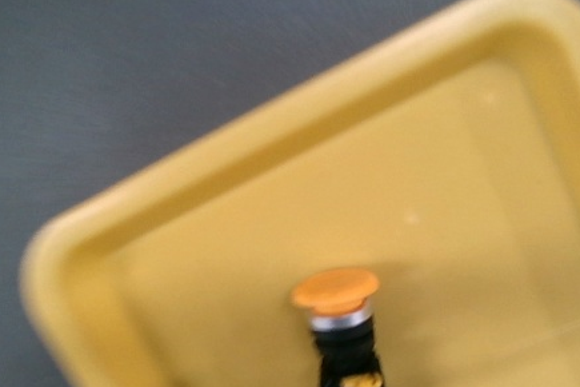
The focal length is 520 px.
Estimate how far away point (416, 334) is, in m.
0.26
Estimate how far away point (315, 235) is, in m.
0.25
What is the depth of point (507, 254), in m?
0.24
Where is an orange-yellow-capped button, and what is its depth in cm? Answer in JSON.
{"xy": [338, 291], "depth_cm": 22.4}
